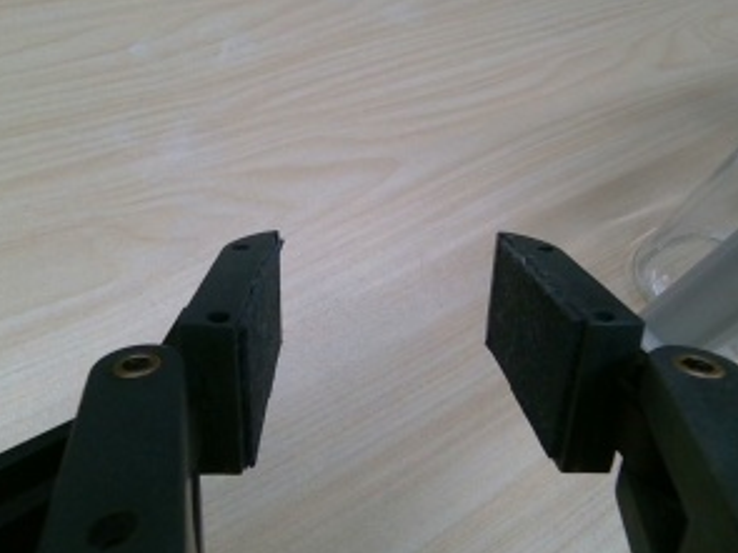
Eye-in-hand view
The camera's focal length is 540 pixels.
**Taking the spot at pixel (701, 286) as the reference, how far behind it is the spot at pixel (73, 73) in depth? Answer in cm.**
7.7

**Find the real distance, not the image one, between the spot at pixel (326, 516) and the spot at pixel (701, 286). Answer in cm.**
12.9

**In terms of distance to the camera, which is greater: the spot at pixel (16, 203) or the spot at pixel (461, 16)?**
spot at pixel (461, 16)

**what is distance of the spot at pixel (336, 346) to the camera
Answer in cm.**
18.7

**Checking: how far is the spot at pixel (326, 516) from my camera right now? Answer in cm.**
15.6

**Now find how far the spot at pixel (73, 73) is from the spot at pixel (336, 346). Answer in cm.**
17.5

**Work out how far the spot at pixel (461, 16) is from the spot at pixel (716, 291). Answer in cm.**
23.5

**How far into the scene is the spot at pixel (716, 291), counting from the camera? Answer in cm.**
15.8

